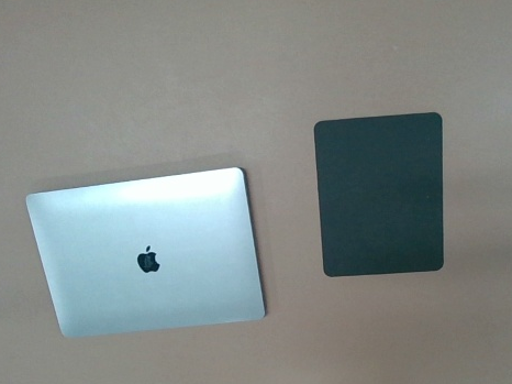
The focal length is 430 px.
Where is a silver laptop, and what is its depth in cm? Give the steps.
Position in the image: (153, 253)
Endpoints: (44, 269), (253, 242)
Size in the image = sqrt((253 - 44)**2 + (269 - 242)**2) = 211 px
Physical size ~ 30.6 cm
Distance from the camera = focal length * physical size / size in the image = 430 * 30.6 / 211 = 62.4 cm
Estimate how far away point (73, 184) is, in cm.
57.9
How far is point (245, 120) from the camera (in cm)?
55.2
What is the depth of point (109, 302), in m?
0.607
